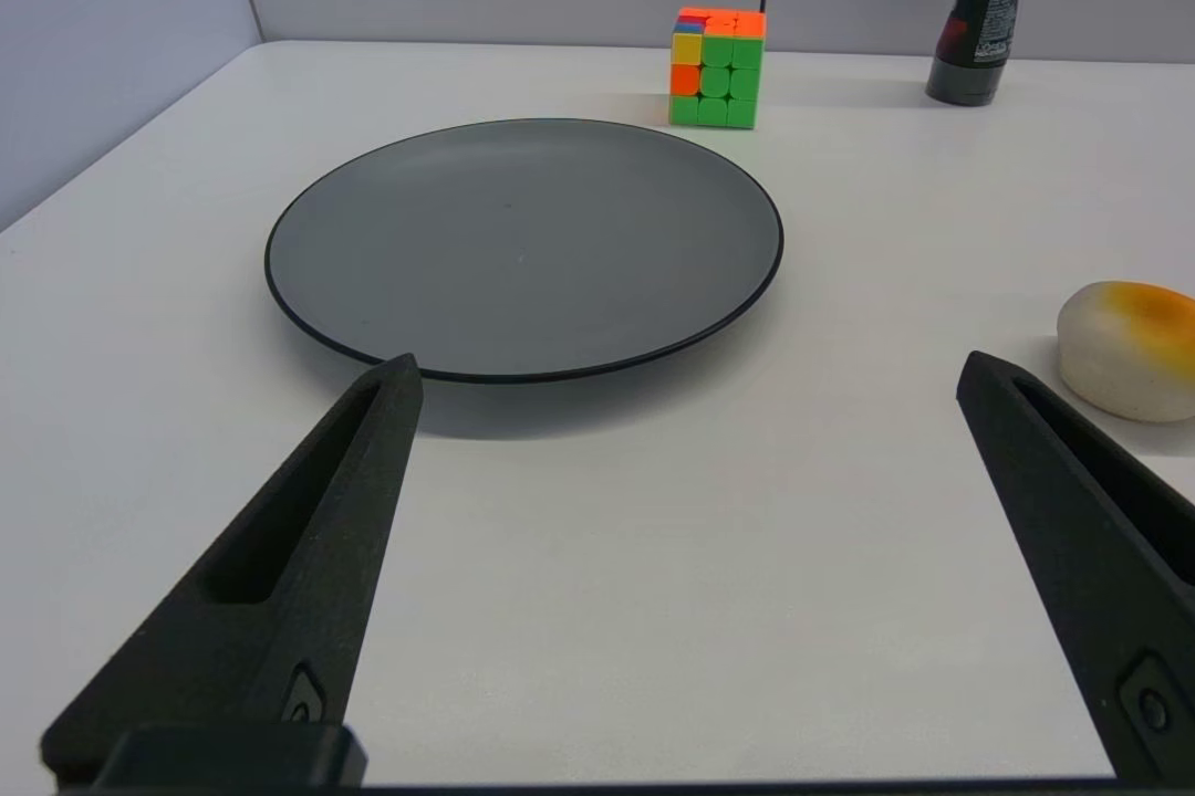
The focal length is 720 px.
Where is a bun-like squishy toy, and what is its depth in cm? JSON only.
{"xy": [1157, 349], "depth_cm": 24.5}
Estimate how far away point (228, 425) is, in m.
0.252
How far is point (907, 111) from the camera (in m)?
0.489
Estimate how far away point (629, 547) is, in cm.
21.6
